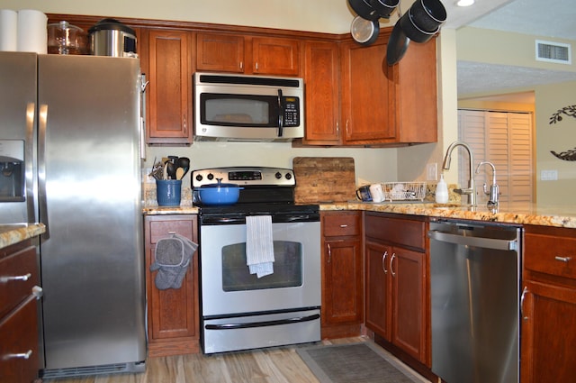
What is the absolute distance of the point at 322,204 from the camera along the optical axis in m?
3.18

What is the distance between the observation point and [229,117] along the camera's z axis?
3.19 m

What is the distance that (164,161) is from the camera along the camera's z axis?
323 cm

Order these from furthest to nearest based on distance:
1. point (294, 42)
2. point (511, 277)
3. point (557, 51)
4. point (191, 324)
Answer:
point (557, 51), point (294, 42), point (191, 324), point (511, 277)

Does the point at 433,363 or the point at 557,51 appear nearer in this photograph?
the point at 433,363

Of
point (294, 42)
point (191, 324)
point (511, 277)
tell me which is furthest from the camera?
point (294, 42)

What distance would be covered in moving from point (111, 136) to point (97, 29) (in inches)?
28.6

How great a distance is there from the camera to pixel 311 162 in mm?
3527

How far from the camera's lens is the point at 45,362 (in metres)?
2.39

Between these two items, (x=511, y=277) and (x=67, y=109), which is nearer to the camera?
(x=511, y=277)

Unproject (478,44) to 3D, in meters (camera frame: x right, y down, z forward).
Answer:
(1.84, -1.42, 4.36)

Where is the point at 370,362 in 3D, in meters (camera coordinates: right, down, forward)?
(0.48, 1.01, 2.65)

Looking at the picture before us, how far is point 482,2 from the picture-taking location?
282 centimetres

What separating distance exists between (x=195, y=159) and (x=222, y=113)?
476 millimetres

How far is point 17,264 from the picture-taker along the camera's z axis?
4.29ft

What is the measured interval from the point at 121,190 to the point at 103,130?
34 cm

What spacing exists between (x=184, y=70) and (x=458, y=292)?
2290 mm

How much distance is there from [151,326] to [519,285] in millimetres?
2066

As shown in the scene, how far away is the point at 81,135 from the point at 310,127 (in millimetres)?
1636

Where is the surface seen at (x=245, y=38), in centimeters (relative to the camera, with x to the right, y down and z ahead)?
(-31, -112, 330)

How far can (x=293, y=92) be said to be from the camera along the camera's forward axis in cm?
330

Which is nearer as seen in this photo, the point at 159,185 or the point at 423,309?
the point at 423,309

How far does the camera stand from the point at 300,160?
11.6 ft
